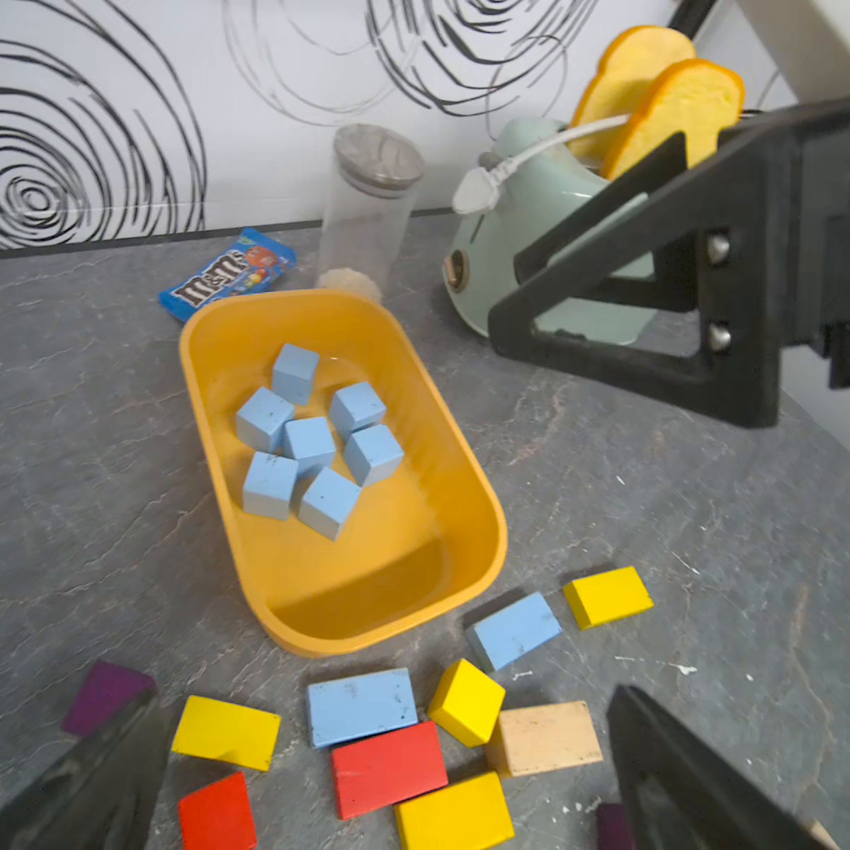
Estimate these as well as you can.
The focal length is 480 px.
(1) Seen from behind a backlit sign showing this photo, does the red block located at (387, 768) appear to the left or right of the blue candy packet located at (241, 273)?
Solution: Left.
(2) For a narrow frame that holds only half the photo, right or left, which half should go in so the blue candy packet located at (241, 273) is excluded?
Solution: Right.
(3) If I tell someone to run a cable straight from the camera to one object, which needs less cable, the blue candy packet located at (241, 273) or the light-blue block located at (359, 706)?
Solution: The light-blue block.
